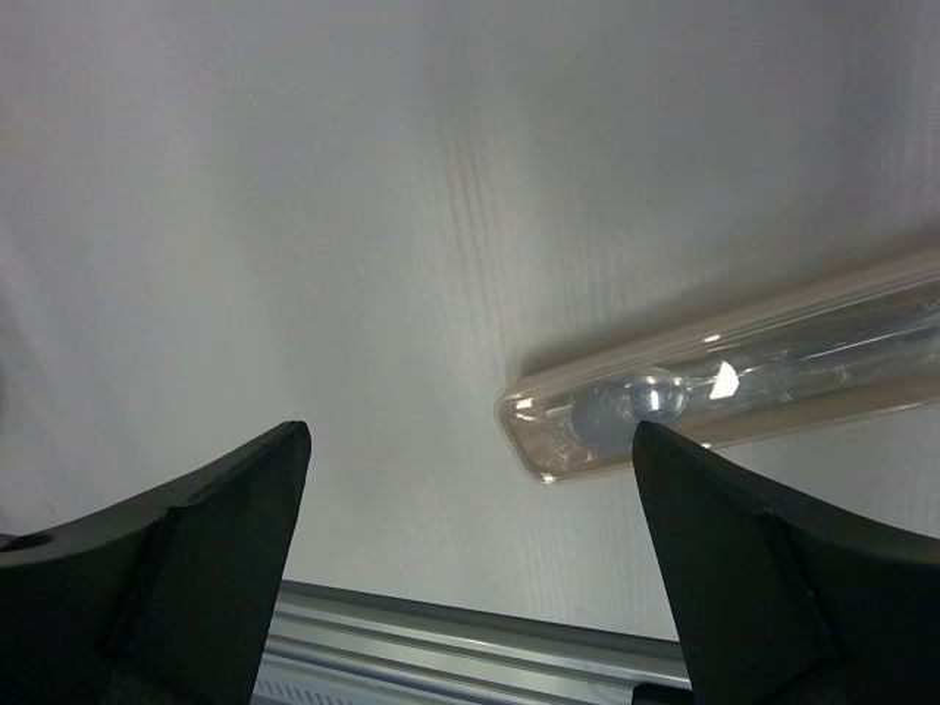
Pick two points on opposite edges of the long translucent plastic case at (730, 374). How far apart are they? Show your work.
Real size ≈ 5.0 cm
Edges: (713, 319), (750, 438)
Size in the image = √((750 - 713)² + (438 - 319)²) = 125 px
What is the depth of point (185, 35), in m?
0.248
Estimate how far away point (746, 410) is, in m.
0.223
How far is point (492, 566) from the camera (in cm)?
33.1
